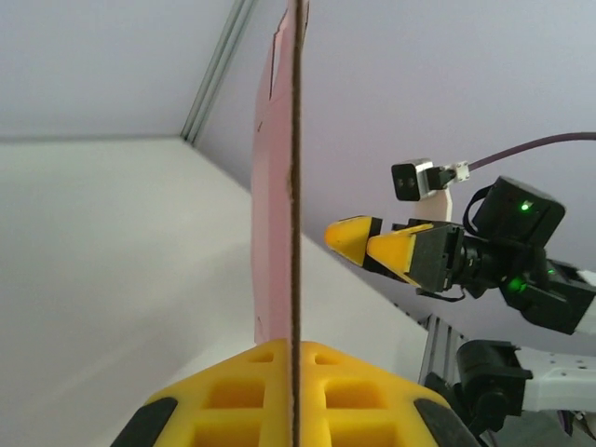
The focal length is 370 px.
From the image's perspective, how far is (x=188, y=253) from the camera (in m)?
0.539

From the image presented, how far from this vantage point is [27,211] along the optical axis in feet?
1.485

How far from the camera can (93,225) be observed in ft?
1.607

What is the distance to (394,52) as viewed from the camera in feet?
2.323

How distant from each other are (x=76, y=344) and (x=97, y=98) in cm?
50.9

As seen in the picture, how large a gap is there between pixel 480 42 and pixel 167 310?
2.213 feet

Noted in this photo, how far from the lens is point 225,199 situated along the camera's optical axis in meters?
0.723

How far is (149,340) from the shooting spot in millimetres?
392

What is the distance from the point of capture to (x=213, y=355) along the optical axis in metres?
0.415

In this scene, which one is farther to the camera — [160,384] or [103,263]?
[103,263]

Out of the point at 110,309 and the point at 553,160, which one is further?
the point at 553,160

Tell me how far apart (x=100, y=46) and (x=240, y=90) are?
0.331 m

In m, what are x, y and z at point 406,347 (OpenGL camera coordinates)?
(0.188, -0.209, -0.613)

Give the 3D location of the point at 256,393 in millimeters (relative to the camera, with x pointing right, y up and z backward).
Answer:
(-8, -33, -71)

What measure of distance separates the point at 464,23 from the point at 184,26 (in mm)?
538

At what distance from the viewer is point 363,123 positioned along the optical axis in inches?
30.32
